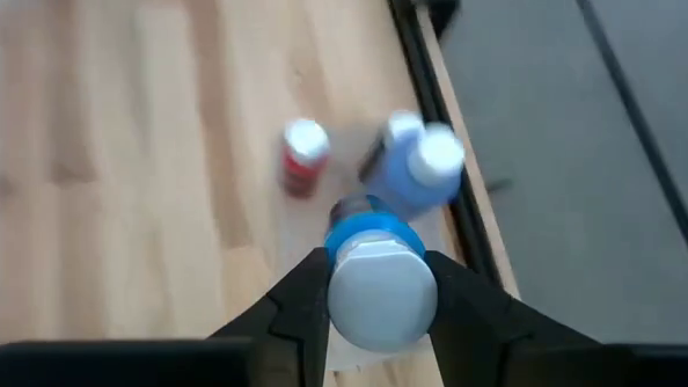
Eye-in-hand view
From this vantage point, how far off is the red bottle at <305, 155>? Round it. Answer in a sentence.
From the viewpoint of this photo, the red bottle at <305, 155> is 27 cm away.
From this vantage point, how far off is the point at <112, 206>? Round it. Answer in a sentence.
From the viewpoint of this photo, the point at <112, 206> is 33 cm away.
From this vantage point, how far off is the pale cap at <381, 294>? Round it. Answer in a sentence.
From the viewpoint of this photo, the pale cap at <381, 294> is 9 cm away.
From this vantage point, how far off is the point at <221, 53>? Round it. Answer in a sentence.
From the viewpoint of this photo, the point at <221, 53> is 40 cm away.
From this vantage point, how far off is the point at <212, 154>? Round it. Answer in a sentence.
From the viewpoint of this photo, the point at <212, 154> is 36 cm away.
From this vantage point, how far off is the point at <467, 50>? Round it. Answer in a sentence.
From the viewpoint of this photo, the point at <467, 50> is 158 cm away.
